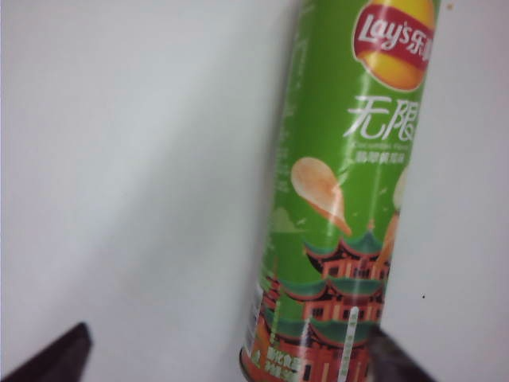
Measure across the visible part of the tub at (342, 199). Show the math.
True size ≈ 5.6 cm
Opposite edges: (275, 179), (401, 200)
Size in pixels = √((401 − 275)² + (200 − 179)²) = 128 px
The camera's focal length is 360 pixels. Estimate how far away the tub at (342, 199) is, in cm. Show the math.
Distance = focal length × true size ÷ size in pixels = 360 × 5.6 ÷ 128 = 15.7 cm
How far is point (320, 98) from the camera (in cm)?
15.1
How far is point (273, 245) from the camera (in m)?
0.17
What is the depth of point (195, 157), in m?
0.22
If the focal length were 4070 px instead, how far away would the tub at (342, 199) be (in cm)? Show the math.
Distance = focal length × true size ÷ size in pixels = 4070 × 5.6 ÷ 128 = 178.1 cm
